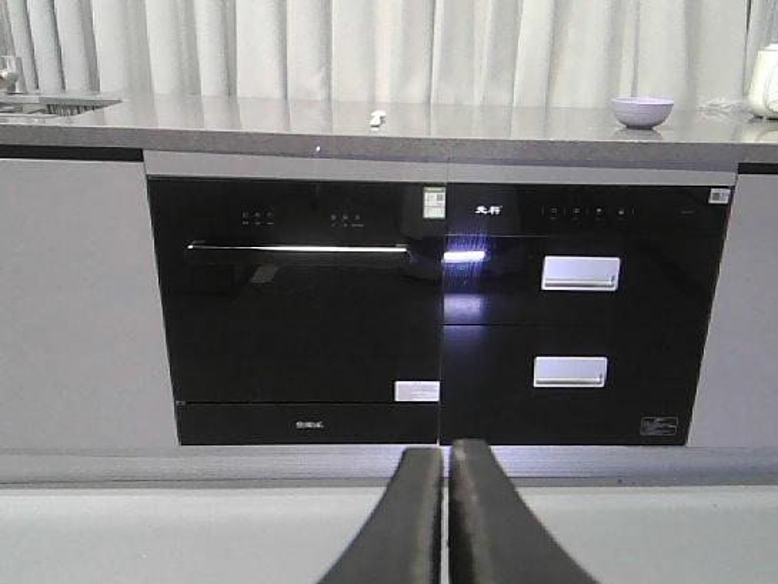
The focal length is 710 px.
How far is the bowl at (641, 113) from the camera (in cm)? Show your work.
Actual span: about 11.5 cm
Edge pixels: (614, 113), (670, 113)
Span in the image = 670 - 614 = 56 px
Depth = focal length * actual span / span in the image = 710 * 11.5 / 56 = 145.8 cm
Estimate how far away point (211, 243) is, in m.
1.437
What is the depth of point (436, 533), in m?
0.093
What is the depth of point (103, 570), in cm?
138.8
